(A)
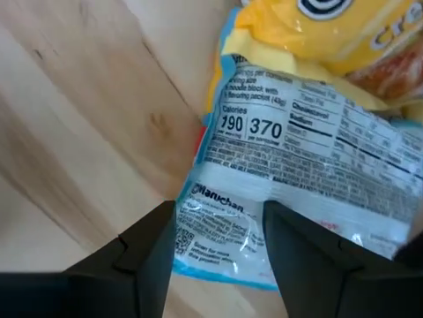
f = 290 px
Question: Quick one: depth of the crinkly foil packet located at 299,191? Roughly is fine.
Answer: 11 centimeters

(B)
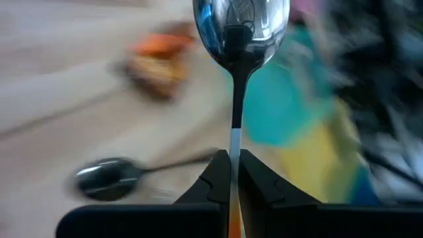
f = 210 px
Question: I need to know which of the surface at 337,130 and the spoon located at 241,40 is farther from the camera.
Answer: The surface at 337,130

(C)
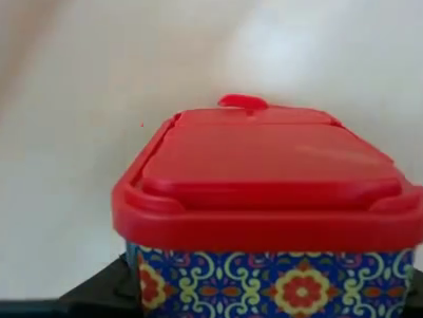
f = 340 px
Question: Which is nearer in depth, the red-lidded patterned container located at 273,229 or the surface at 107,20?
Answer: The red-lidded patterned container located at 273,229

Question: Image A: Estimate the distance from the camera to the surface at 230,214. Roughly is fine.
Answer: 11 centimeters

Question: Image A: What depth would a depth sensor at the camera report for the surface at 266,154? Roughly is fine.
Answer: 11 centimeters

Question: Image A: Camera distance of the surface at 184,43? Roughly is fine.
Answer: 13 centimeters

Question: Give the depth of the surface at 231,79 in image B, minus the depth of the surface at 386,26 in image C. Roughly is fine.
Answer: 28 centimeters

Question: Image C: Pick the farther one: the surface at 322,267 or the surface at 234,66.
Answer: The surface at 234,66

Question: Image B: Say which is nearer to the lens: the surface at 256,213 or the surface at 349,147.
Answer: The surface at 256,213

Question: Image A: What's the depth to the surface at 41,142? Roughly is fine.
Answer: 12 centimeters

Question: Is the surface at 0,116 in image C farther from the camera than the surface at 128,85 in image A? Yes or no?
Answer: No

